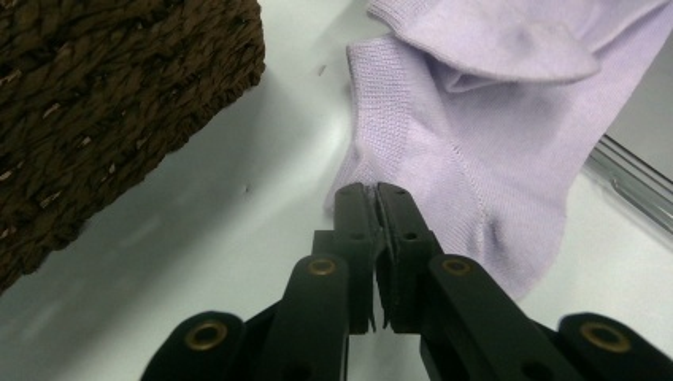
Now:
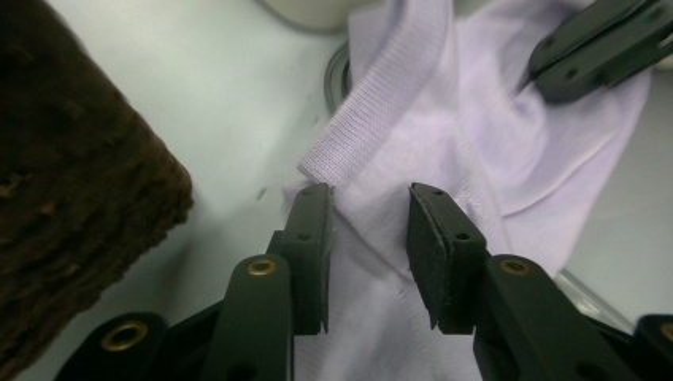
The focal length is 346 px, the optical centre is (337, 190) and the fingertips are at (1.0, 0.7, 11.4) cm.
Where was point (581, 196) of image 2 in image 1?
[636, 64]
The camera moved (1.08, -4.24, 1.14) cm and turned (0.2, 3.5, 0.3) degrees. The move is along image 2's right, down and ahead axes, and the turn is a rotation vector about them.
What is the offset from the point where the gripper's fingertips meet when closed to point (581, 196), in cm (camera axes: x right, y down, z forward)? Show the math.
Match in image 1: (636, 64)
Lens distortion: small
With the camera's turn undone = (636, 64) rotated by (-0.2, -3.5, -0.3) degrees = (600, 70)
Disparity in y = 70 - 196 = -126 px
Pixels from centre = 70 - 190 = -120 px
Depth = (focal length * move down - pixels from centre * move ahead) / disparity = (346 * (-4.24) - (-120) * 1.14) / (-126) = (-1467.04 - (-136.8)) / (-126) = -1330.24 / (-126) = 10.6 cm
Right of the camera = (x - centre x) * depth / focal length = (581 - 337) * 10.6 / 346 = 7.5 cm
Down from the camera = (y - centre y) * depth / focal length = (196 - 190) * 10.6 / 346 = 0.2 cm
From the fingertips = (right, down, depth) - fingertips = (7.5, 0.2, 10.6) - (1.0, 0.7, 11.4) = (6.5, -0.5, -0.8) cm
Between the fingers? no
